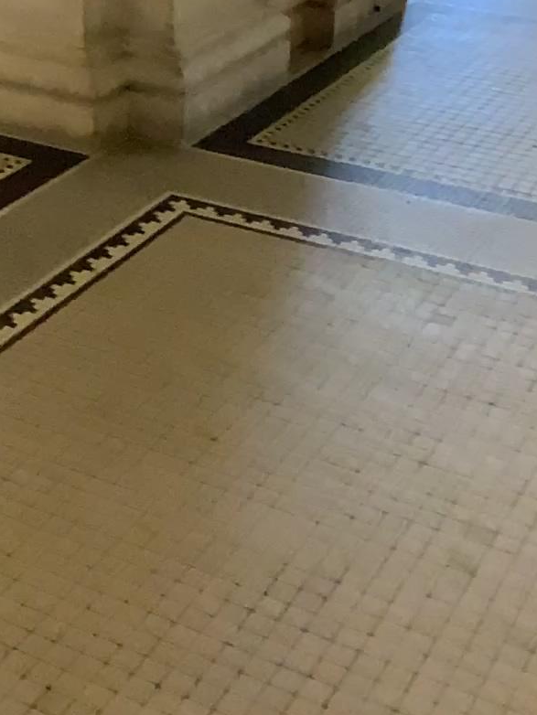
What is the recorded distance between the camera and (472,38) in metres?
4.95

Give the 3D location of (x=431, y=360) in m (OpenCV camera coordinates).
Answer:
(0.33, 0.00, 3.07)

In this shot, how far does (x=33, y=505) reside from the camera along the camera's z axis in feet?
8.38

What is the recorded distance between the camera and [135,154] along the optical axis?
3.97 m

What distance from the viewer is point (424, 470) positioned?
8.91 feet

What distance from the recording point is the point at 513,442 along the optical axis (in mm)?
2806

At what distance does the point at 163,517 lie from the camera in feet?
8.34

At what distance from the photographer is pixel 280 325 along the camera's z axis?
316cm

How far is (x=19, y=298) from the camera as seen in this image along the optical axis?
10.5 feet

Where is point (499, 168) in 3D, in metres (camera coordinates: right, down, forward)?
(0.63, -0.51, 4.00)

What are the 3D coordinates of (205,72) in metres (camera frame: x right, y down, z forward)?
(-0.18, -0.83, 4.22)

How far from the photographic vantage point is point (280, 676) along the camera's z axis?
2.23 meters
